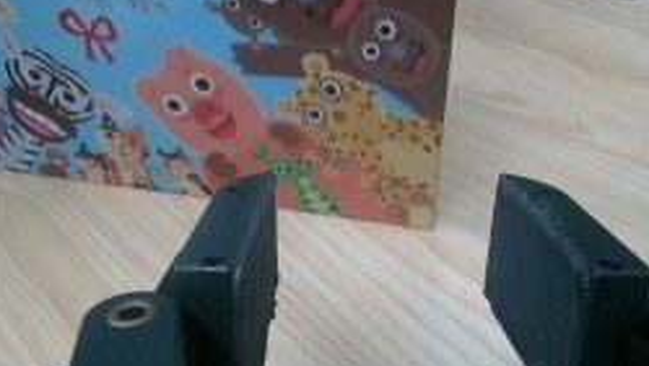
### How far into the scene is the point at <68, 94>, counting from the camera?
241 mm

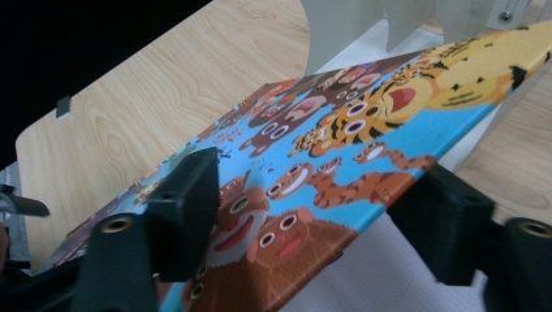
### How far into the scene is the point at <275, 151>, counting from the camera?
140 mm

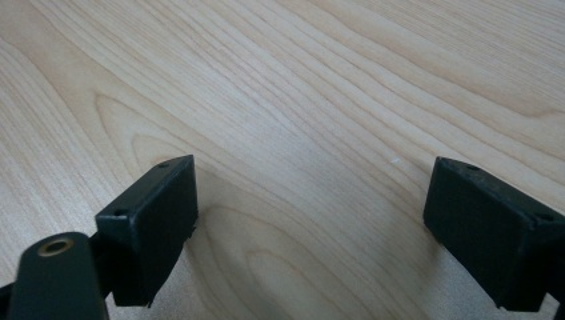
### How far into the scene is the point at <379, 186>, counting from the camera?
107 mm

